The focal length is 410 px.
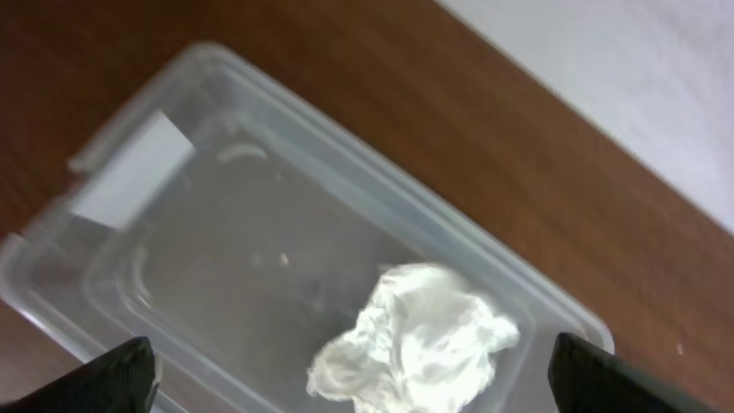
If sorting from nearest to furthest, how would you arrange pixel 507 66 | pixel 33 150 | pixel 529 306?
pixel 529 306
pixel 33 150
pixel 507 66

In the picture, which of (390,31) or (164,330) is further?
(390,31)

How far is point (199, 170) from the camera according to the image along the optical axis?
33.0 cm

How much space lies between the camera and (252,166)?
1.108 ft

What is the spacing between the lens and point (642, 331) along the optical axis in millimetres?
357

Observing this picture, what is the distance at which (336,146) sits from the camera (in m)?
0.328

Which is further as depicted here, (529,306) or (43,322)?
(529,306)

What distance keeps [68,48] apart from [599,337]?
1.537 feet

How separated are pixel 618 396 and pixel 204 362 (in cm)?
29.9

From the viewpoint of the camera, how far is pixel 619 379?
0.072 meters

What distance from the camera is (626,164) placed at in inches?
15.28

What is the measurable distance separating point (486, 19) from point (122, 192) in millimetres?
335

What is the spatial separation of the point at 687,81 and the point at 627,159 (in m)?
0.102

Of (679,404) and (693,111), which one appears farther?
(693,111)

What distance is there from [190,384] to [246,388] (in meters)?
0.042

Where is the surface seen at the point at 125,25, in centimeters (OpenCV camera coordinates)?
(-21.7, -16.2, 35.8)

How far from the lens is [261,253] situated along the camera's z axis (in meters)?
0.323

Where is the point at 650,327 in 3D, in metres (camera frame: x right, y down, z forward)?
(0.250, 0.107, 0.358)

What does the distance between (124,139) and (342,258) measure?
17.6 centimetres

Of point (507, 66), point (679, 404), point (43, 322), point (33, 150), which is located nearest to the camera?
point (679, 404)

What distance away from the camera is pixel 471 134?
0.376 metres

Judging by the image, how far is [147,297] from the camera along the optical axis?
0.307 metres

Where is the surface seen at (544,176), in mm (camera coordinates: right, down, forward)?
(163, -27, 376)
